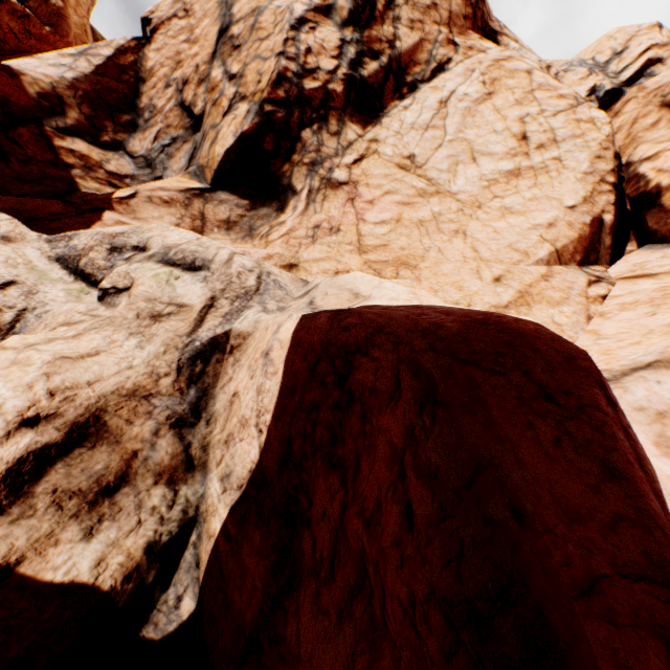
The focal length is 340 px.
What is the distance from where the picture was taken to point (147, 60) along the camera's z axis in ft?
57.4

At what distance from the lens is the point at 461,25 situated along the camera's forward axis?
16109 mm

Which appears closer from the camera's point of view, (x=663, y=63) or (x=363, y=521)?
(x=363, y=521)

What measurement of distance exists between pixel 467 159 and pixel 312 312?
13439 millimetres

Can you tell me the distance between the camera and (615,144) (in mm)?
13500

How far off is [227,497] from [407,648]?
7.28 feet

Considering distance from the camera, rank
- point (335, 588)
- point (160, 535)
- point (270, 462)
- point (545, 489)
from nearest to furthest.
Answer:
point (545, 489)
point (335, 588)
point (270, 462)
point (160, 535)

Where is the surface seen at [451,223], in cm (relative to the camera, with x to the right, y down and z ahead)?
(404, -386, 1159)

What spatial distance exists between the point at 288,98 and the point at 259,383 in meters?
13.7

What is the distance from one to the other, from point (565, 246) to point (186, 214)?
1265cm

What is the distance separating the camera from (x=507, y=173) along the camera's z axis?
1280 cm

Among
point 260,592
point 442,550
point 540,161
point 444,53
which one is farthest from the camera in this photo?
point 444,53

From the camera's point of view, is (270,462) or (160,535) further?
(160,535)

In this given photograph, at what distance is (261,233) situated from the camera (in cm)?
1273

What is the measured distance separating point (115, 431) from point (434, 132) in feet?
50.6

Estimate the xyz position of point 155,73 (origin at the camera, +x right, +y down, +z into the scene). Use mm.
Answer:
(-9186, -13364, 17141)

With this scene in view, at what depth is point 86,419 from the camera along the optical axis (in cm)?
328

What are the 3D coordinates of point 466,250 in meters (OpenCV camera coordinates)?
(4.16, -2.67, 10.61)

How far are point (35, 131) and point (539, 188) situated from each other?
19899 mm

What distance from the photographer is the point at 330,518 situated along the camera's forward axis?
1.98 metres

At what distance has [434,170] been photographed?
13.2 m

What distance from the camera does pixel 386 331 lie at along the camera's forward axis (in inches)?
82.4

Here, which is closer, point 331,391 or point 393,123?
point 331,391
